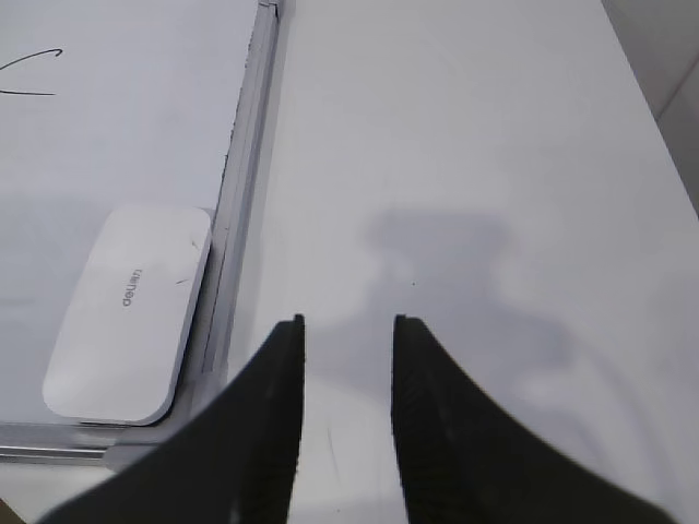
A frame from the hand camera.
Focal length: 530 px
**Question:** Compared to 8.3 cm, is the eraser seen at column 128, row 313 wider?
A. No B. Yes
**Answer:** A.

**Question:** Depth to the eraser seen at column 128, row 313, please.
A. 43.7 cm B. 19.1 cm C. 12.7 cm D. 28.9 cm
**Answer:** D.

